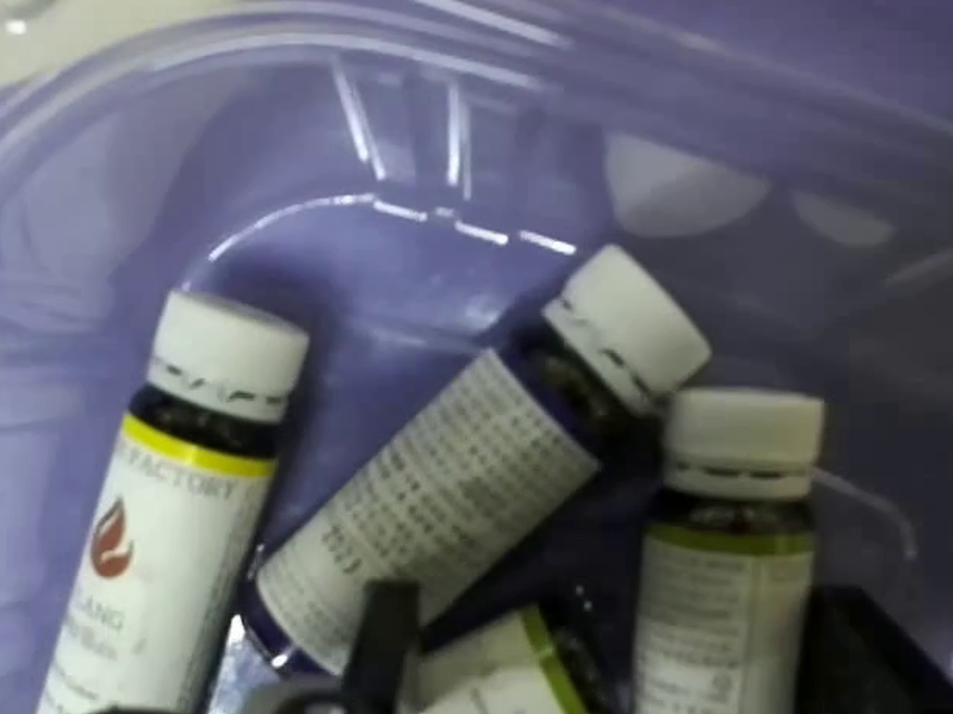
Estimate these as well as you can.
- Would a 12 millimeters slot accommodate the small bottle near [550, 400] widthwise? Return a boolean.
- False
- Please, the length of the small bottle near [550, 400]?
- 79 millimeters
